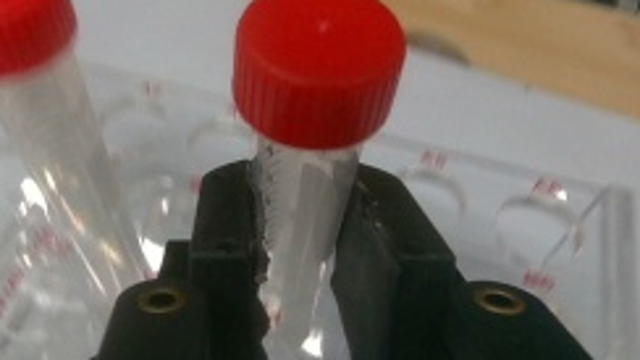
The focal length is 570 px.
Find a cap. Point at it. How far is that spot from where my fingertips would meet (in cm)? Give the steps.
Where the fingertips would meet: at (285, 213), depth ≈ 11.2 cm
Cap: at (321, 51), depth ≈ 5.3 cm
Ahead = object depth - fingertip depth = 5.3 - 11.2 = -5.9 cm
Right of the fingertips ≈ -0.1 cm
Down from the fingertips ≈ -1.9 cm
Distance = sqrt(ahead^2 + right^2 + down^2) = sqrt((-5.9)^2 + (-0.1)^2 + (-1.9)^2) = 6.2 cm
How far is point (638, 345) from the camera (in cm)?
17.6
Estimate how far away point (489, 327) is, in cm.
6.6
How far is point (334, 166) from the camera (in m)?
0.074
